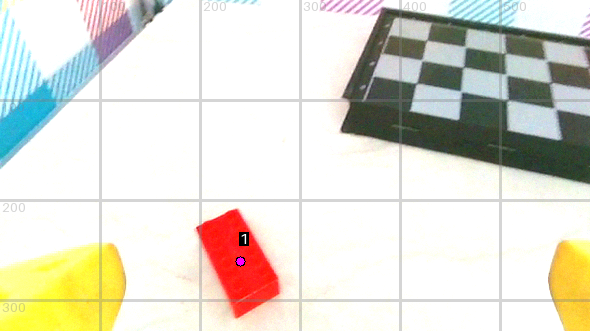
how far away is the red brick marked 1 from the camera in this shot Around 26.7 centimetres.
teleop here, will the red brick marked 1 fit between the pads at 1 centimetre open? No.
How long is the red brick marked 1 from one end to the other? Around 6.4 centimetres.
